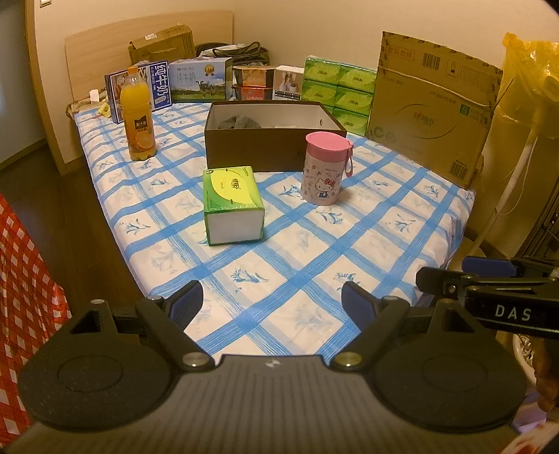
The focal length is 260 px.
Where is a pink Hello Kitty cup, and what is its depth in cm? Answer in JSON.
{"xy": [328, 150], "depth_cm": 47.6}
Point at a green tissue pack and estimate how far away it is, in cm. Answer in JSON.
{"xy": [233, 207], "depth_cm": 41.3}
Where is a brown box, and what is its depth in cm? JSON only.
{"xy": [173, 43], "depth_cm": 134.0}
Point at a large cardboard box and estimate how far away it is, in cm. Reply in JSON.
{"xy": [435, 95], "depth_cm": 58.9}
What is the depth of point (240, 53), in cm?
153.7
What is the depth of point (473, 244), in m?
0.982
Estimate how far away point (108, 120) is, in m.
0.959
